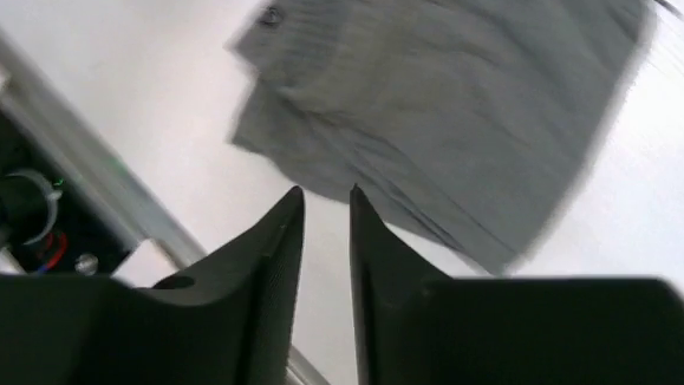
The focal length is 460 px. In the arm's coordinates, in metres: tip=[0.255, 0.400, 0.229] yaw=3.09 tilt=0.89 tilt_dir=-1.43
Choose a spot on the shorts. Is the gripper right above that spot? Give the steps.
Shorts: pixel (463, 56)
Going straight down, the gripper lands at: (403, 154)
Error right in the image ≈ 0.042 m
Error up in the image ≈ 0.071 m
Image right, in the arm's axes = (cos(yaw), sin(yaw)) = (cos(3.09), sin(3.09)) = (-0.999, 0.052)
Image up, in the arm's axes = (-sin(yaw), cos(yaw)) = (-0.052, -0.999)
Move = error right * image right + error up * image up = 0.042 * (-0.999, 0.052) + 0.071 * (-0.052, -0.999) = (-0.046, -0.069) m
Goal = tip + move = (0.255, 0.400) + (-0.046, -0.069) = (0.209, 0.331) m
Distance to move = sqrt((-0.046)^2 + (-0.069)^2) = 0.083 m
Lined up (within 0.02 m)? 0.083 >= 0.02, so no
